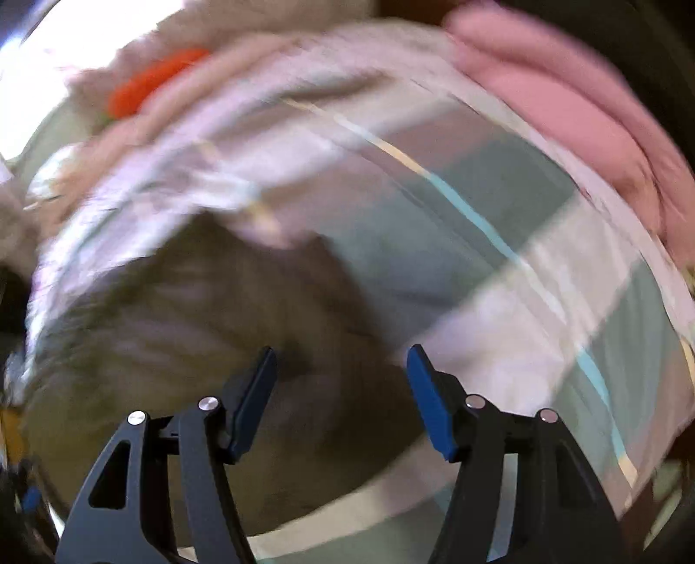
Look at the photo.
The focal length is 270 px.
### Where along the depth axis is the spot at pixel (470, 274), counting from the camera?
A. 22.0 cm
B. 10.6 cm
A. 22.0 cm

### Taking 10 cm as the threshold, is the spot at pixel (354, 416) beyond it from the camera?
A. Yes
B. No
A. Yes

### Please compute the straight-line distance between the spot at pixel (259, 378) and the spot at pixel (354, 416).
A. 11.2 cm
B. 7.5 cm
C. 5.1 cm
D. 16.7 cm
A. 11.2 cm

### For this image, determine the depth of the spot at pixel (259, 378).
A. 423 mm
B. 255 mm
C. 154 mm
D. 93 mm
D. 93 mm

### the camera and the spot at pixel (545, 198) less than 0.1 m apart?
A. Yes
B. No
B. No

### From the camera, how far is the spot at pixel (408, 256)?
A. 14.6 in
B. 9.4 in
B. 9.4 in

